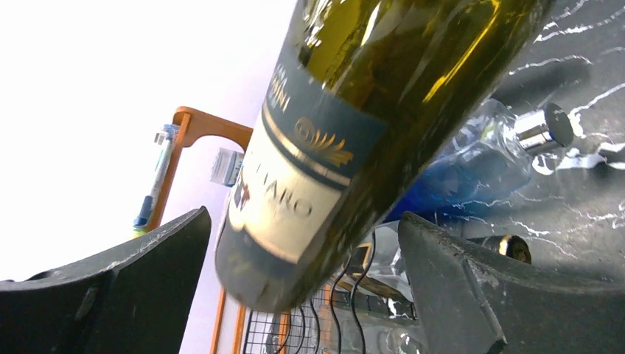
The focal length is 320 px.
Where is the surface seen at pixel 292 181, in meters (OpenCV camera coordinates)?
(-0.005, 0.001, 0.113)

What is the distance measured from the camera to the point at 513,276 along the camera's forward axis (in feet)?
0.24

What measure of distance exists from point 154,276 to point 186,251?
0.03 meters

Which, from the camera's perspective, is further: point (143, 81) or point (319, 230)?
point (143, 81)

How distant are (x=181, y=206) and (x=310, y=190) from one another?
2.039 ft

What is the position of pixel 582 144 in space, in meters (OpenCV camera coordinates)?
(0.220, -0.028, 0.251)

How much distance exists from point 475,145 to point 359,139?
0.618ft

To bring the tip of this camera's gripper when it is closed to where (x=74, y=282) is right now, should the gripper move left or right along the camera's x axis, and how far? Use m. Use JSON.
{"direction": "left", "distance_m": 0.048}

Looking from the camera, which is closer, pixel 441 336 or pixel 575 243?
pixel 441 336

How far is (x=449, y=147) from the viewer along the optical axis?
0.28 metres

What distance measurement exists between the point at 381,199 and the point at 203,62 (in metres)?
0.66

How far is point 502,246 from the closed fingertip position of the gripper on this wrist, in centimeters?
15.5

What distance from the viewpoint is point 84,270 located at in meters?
0.08

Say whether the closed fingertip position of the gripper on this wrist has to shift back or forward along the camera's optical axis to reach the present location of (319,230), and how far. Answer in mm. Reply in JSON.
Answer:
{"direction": "back", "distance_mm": 30}

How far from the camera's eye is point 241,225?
13.2 cm

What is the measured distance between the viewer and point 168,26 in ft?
2.11

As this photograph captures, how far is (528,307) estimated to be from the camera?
0.06 m

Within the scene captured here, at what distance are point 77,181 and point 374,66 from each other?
69.4 cm

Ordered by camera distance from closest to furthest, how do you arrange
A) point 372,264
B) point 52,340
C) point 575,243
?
point 52,340 → point 575,243 → point 372,264

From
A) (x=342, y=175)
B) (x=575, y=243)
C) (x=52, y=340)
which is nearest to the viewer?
(x=52, y=340)

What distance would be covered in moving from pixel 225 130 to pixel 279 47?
29.6 centimetres

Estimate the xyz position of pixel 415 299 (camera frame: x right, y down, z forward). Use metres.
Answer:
(0.044, 0.048, 0.127)

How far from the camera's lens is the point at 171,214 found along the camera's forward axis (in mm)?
666

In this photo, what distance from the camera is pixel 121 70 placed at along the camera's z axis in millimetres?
624

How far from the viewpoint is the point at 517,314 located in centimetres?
6.4

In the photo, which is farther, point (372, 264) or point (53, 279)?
point (372, 264)

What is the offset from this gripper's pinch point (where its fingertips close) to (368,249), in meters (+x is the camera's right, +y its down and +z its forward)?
(0.066, 0.054, 0.182)
